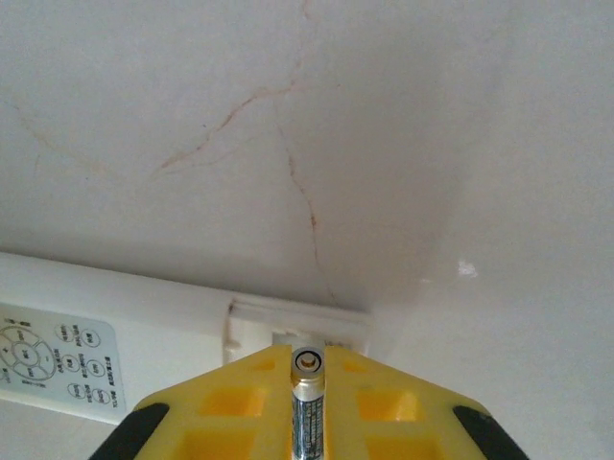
To lose sight of the remote at 144,321 as quickly as possible by panning, which way should the camera go, right or left?
Right.
If the robot collected items in top-down order as shown in the photo, which of the remote at 144,321 or the battery at 307,407 would be collected earlier?
The remote.
After swapping the battery at 307,407 with the remote at 144,321, is the remote at 144,321 on the right or left side of the battery at 307,407, as seen by the camera?
Right.
